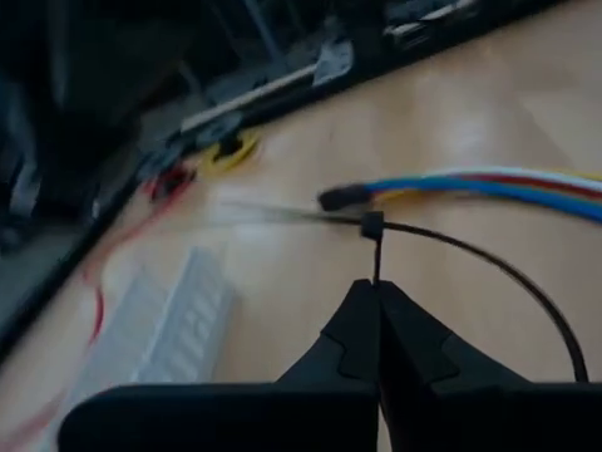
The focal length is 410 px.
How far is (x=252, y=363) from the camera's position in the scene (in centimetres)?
23.4

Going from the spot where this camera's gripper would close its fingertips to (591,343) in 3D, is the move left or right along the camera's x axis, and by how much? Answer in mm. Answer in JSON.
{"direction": "right", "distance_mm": 95}

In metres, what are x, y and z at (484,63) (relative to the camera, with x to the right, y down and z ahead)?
(0.183, -0.162, 0.388)

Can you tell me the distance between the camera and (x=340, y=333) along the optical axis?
2.89 inches

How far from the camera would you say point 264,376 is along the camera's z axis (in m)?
0.22

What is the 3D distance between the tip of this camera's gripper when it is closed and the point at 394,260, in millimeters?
139

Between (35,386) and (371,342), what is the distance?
346 millimetres

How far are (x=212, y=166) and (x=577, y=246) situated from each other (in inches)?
15.90

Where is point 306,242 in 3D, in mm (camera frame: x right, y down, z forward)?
(5, 12, 300)

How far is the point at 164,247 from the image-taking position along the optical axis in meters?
0.41

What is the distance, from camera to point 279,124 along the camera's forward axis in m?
0.52

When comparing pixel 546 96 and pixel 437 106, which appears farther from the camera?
pixel 437 106

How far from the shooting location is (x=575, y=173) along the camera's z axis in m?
0.22

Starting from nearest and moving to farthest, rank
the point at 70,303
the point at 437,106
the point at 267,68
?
the point at 437,106 < the point at 70,303 < the point at 267,68

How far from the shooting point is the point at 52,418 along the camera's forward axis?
11.19 inches

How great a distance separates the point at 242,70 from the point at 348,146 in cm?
323.8

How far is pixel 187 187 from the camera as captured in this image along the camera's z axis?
0.50 metres

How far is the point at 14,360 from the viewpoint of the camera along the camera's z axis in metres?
0.37

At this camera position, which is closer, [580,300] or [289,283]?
[580,300]

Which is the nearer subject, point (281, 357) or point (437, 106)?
point (281, 357)

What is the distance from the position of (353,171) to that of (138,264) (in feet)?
0.73

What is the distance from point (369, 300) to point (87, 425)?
63 mm

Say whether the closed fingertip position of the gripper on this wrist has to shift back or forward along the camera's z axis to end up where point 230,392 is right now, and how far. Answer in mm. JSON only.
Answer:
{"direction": "back", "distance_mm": 72}

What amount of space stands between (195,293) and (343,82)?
35.0cm

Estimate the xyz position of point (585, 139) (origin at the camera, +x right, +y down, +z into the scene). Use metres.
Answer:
(0.181, -0.055, 0.240)

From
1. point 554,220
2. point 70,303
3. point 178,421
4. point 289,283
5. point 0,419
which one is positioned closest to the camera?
point 178,421

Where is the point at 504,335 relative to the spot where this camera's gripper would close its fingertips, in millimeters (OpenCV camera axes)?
(69, 29, 64)
